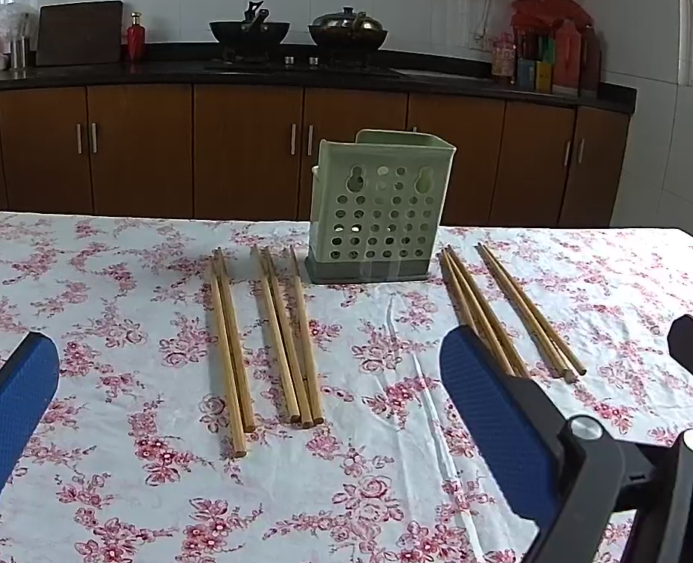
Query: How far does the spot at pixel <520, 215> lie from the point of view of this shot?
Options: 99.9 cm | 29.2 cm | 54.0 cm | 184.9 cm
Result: 184.9 cm
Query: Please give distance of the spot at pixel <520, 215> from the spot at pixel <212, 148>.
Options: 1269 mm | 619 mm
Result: 1269 mm
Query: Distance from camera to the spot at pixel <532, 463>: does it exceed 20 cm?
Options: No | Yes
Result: No
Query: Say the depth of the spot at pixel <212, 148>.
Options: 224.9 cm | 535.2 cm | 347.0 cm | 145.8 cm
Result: 145.8 cm
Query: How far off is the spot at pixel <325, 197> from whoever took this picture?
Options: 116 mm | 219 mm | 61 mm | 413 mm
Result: 413 mm
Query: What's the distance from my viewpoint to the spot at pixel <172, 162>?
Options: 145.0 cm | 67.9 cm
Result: 145.0 cm
